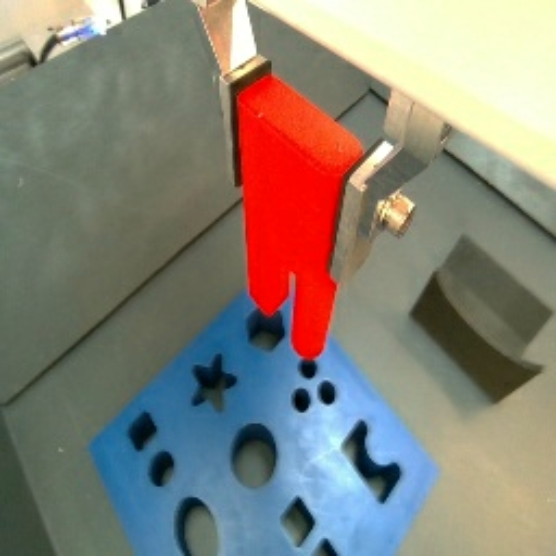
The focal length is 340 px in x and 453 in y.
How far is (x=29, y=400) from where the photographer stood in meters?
0.376

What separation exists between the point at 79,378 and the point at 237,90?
0.354m

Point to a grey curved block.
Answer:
[483,316]

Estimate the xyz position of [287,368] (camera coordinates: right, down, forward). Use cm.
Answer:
(1.7, 6.7, 34.7)

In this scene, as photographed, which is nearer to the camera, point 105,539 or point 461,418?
point 105,539

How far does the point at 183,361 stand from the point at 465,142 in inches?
20.78

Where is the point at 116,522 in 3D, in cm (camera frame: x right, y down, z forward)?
(-15.2, 17.8, 33.0)

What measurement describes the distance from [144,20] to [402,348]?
1.423 feet

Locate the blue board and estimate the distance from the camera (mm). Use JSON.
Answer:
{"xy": [309, 455], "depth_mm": 313}

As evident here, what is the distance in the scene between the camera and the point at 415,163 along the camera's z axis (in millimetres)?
101

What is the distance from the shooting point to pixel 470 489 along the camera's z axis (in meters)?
0.350

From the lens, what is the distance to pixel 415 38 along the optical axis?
69 millimetres

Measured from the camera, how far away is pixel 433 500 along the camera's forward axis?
1.132 ft

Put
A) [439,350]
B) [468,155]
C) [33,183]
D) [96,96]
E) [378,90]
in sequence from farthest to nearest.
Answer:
[378,90]
[468,155]
[439,350]
[96,96]
[33,183]

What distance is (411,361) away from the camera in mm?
408

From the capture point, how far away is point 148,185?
425 mm

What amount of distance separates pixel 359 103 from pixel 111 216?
44.1 cm

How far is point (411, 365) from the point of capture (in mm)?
405
